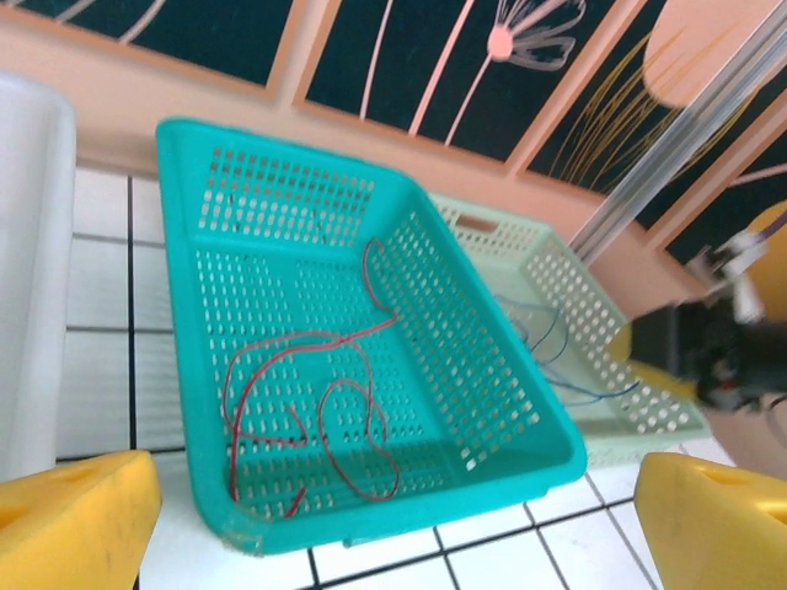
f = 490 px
How far up or down in the gripper frame must the TCP shift to be aligned with the white basket @ <37, 117>?
=> 35 mm up
Distance between end-effector fingertips and the teal basket @ <272, 220>?
=> 419 mm
You're trying to reach the white basket @ <37, 117>. Move left or right?
=> Left
